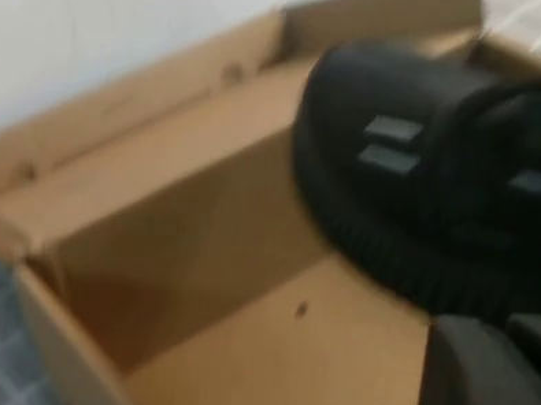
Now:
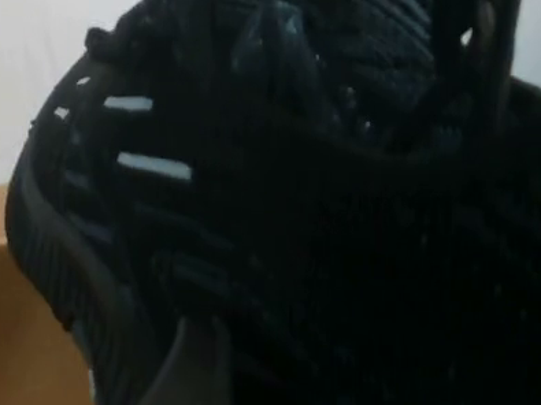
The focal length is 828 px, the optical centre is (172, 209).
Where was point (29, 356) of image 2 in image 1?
[265, 224]
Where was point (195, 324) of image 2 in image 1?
on the gripper
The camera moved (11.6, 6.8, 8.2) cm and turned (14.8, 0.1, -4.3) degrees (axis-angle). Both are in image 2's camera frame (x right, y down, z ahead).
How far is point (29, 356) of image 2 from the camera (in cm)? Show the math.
Same point in image 1: (265, 224)
Lens distortion: small
With the camera's turn undone = (265, 224) rotated by (-14.8, -0.1, 4.3) degrees = (258, 451)
Shift in x = 258 - 29 = 229 px
Pixels from centre = 258 - 172 = 86 px
Depth = (focal length × move right - pixels from centre × move ahead) / shift = (828 × 11.6 - 86 × 8.2) / 229 = (9604.8 - 705.2) / 229 = 8899.6 / 229 = 38.9 cm
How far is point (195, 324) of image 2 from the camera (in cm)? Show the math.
Same point in image 1: it moves with the camera, so can't triangulate
Estimated depth ≈ 10.5 cm
